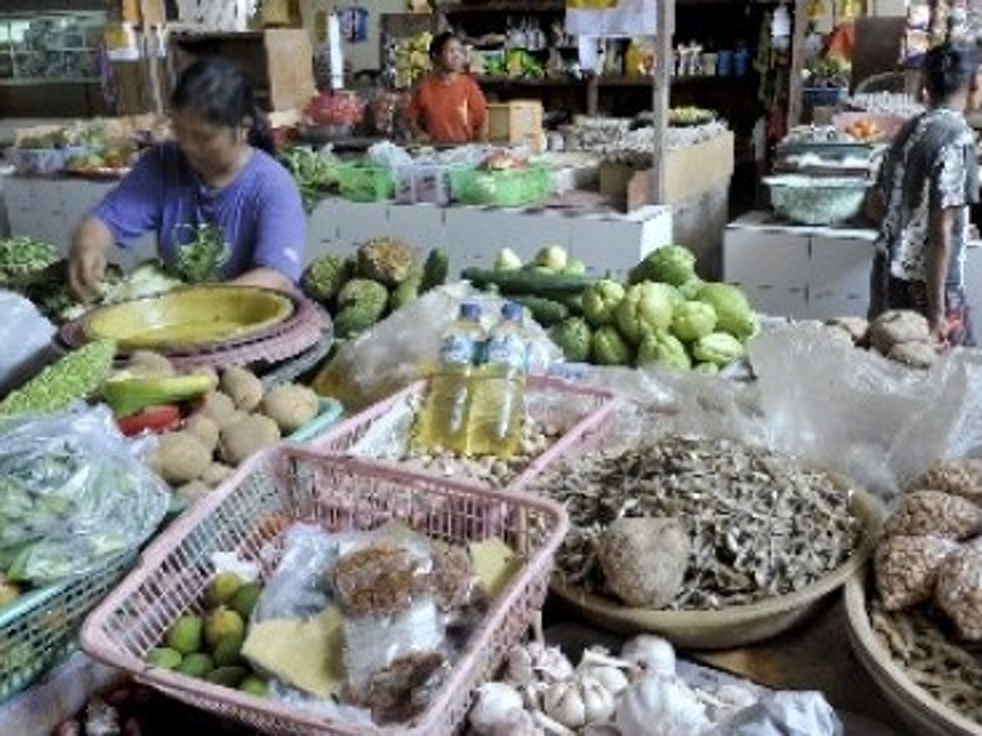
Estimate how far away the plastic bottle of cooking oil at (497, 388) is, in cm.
175.7
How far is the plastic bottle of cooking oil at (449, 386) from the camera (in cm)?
179.7
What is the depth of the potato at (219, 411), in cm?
159.8
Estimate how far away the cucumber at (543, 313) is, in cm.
238.3
